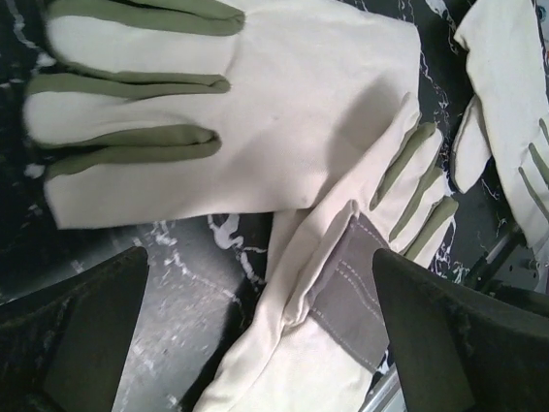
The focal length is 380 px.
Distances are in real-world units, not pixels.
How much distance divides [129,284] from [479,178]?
0.350 metres

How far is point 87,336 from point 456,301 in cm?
9.4

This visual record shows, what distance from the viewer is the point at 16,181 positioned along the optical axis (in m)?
0.160

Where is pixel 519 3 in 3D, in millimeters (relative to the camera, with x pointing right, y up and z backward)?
(231, 191, -364)

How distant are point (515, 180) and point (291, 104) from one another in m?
0.279

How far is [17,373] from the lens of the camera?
0.070 meters

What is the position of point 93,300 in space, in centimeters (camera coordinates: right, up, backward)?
(-4.9, -2.6, -10.1)

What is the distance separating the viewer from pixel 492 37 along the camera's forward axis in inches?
13.26

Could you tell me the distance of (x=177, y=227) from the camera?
0.203m

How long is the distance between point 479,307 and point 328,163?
166 mm

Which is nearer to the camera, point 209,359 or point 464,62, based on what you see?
point 209,359

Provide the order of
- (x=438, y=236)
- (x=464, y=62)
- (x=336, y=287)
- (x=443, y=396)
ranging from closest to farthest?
(x=443, y=396)
(x=336, y=287)
(x=438, y=236)
(x=464, y=62)

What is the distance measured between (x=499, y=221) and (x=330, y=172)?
251 mm

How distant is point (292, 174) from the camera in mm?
232

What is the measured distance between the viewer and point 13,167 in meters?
0.159

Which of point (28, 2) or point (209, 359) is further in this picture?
point (209, 359)

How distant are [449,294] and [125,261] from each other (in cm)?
9.8

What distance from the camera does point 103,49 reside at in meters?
0.166

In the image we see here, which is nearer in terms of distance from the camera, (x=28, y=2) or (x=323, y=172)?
(x=28, y=2)

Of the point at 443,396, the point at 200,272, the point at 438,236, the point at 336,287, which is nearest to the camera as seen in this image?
the point at 443,396

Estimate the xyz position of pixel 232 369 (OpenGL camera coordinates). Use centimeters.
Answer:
(-2.4, -9.3, -21.4)

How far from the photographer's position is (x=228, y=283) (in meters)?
0.222

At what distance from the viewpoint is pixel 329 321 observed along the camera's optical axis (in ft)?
0.772
